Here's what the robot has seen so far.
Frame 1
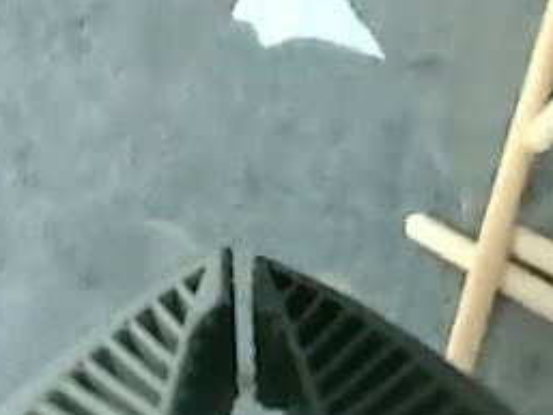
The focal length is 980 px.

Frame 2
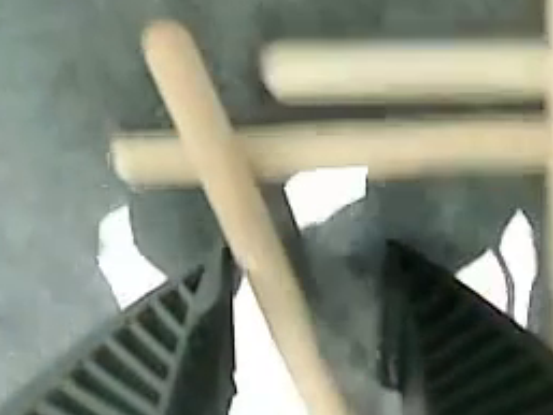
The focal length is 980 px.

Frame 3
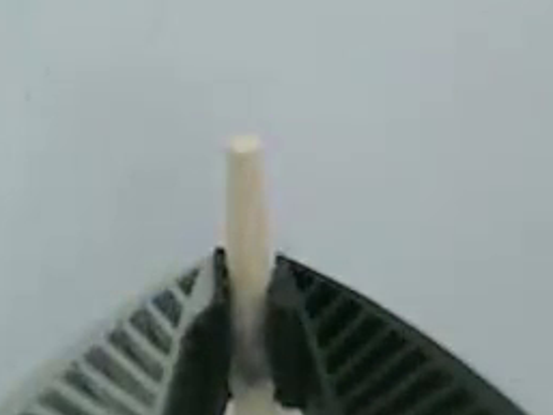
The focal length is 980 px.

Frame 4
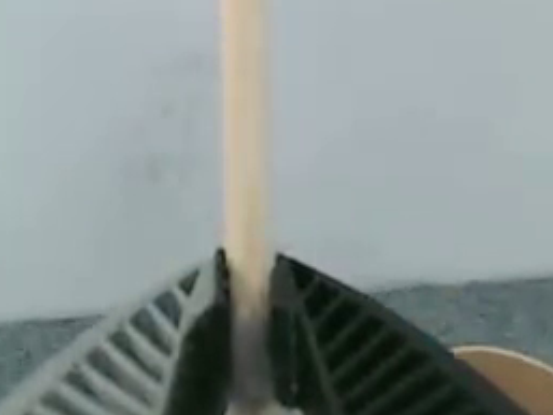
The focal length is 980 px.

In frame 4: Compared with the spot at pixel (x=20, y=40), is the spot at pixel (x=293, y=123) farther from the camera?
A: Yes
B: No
A: Yes
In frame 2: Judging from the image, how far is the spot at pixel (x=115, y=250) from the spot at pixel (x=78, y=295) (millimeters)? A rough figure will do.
9 mm.
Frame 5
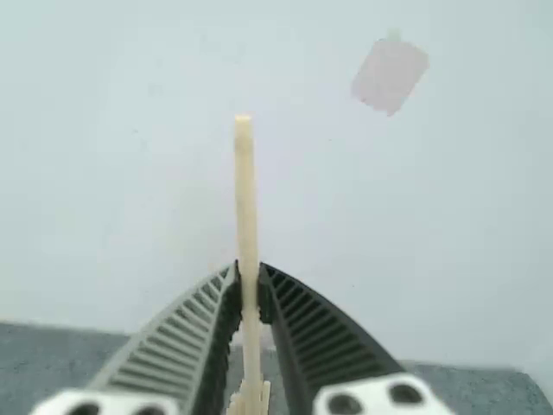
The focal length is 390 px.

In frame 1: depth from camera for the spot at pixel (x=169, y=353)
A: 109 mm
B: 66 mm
A: 109 mm
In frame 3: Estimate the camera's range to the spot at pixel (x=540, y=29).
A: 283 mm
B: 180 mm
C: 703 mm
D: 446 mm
D: 446 mm
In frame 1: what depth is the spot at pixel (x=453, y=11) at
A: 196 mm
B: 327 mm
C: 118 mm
A: 196 mm
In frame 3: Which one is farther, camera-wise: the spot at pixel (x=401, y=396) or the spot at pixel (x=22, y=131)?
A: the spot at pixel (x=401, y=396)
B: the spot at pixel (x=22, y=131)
B: the spot at pixel (x=22, y=131)
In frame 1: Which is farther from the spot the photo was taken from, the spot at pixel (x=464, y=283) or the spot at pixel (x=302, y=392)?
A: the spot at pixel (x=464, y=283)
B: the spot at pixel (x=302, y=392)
A: the spot at pixel (x=464, y=283)
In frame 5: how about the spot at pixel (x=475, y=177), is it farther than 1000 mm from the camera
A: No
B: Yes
A: No
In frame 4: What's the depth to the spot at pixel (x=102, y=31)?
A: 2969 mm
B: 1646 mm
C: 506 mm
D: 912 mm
C: 506 mm
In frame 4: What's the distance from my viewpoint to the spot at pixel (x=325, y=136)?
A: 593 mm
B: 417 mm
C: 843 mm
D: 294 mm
A: 593 mm
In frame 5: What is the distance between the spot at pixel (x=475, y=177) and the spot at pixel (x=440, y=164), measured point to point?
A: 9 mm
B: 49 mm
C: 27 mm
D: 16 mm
B: 49 mm
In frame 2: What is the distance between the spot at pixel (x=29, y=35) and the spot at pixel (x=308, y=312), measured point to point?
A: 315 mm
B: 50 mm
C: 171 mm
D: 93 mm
B: 50 mm
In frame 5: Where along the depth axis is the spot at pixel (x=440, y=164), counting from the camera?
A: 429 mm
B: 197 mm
A: 429 mm
